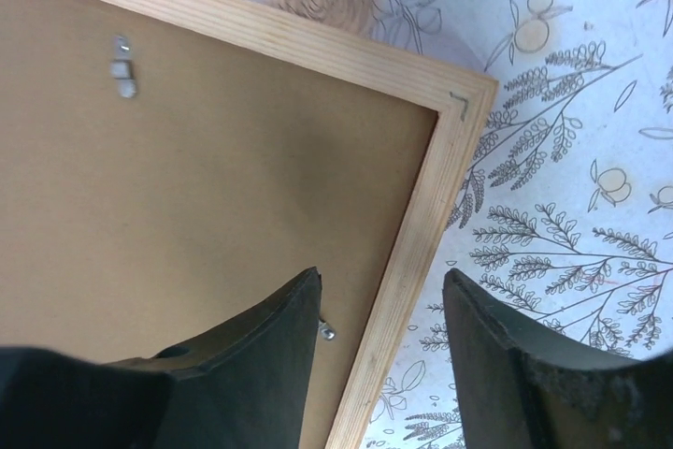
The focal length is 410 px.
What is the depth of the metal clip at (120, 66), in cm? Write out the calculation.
Actual size ≈ 2.4 cm
Endpoints: (116, 36), (126, 98)
Apparent size = √((126 - 116)² + (98 - 36)²) = 63 px
Depth = focal length · actual size / apparent size = 410 · 2.4 / 63 = 15.6 cm
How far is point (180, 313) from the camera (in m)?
0.199
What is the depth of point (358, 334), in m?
0.182
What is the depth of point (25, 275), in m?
0.212
